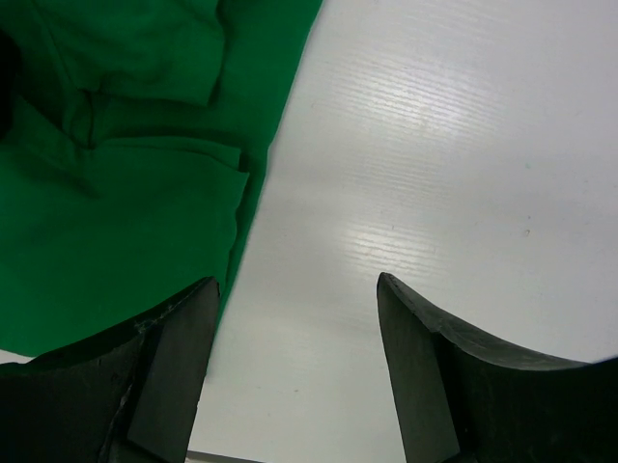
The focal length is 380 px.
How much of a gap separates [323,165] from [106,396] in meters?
0.192

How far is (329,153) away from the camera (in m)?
0.238

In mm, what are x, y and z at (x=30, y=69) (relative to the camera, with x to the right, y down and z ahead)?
(-159, -93, 213)

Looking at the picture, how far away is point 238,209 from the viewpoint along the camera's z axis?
24.0 centimetres

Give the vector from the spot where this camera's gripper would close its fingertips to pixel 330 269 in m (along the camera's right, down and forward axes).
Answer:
(0.019, 0.005, 0.114)

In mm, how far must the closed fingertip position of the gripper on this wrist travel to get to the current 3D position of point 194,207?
111

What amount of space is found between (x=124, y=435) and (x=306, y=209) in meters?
0.186

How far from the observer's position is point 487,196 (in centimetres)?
24.9

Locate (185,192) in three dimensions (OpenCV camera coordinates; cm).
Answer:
(-7.5, -2.5, 22.8)

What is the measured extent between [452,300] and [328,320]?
90 millimetres

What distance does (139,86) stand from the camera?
0.212 meters

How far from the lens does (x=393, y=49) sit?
22.0 centimetres

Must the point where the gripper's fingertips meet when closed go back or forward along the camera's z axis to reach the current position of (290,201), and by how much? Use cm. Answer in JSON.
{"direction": "forward", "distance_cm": 9.8}

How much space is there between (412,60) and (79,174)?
0.210 m

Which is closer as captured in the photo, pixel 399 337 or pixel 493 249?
pixel 399 337

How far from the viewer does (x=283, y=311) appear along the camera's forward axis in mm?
272

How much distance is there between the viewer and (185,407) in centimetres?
11.0

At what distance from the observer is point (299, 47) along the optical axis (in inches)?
8.39

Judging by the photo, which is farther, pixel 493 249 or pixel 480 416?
pixel 493 249

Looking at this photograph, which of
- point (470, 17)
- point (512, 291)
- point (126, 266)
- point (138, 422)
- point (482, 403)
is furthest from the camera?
point (512, 291)

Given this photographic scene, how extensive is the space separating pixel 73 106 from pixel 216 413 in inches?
9.39

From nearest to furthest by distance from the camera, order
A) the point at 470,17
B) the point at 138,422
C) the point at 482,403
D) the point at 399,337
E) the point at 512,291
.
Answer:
1. the point at 482,403
2. the point at 138,422
3. the point at 399,337
4. the point at 470,17
5. the point at 512,291

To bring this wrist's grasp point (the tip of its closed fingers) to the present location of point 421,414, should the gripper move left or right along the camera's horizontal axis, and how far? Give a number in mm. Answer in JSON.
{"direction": "right", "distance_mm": 32}

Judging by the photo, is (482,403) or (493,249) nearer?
(482,403)

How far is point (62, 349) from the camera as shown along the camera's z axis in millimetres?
81

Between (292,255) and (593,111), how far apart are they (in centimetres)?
20.9

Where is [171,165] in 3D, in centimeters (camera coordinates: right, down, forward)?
(-8.2, -4.1, 22.4)
